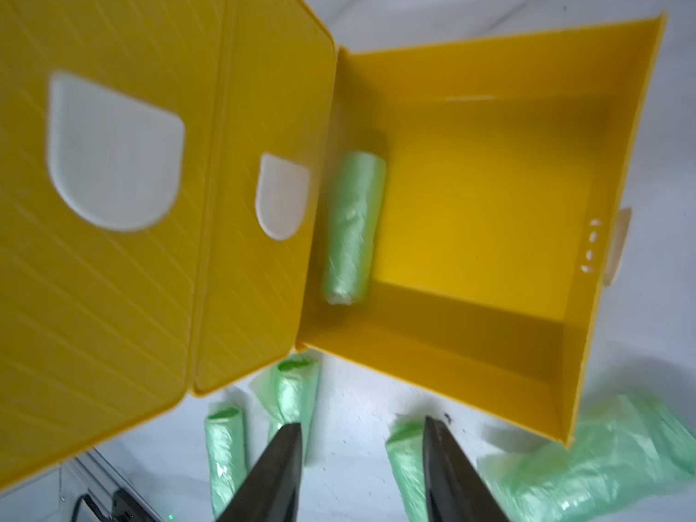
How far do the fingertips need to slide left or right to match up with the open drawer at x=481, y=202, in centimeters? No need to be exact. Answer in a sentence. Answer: Lining my fingers up with the open drawer at x=481, y=202 takes a sideways move of 8 centimeters to the right.
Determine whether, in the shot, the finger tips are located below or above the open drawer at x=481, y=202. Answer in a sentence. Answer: The finger tips appear below the open drawer at x=481, y=202 in the shot.
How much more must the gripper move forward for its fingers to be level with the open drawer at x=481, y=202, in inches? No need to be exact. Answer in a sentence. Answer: The approach depth from the fingertips to the open drawer at x=481, y=202 is about 6 inches.
